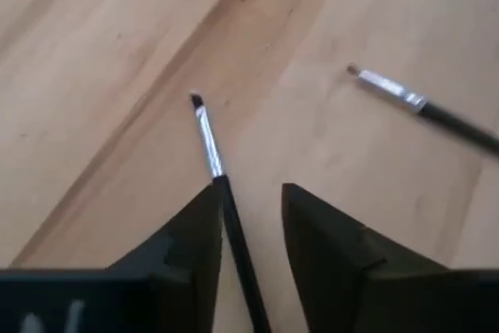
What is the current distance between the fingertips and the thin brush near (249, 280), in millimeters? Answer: about 39 millimeters
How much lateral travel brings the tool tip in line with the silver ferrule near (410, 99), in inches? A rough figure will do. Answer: right by 3 inches
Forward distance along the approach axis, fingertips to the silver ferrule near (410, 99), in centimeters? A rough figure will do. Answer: about 6 centimeters
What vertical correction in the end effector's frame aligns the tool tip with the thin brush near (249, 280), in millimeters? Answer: down by 38 millimeters
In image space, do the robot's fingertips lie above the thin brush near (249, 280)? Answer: yes
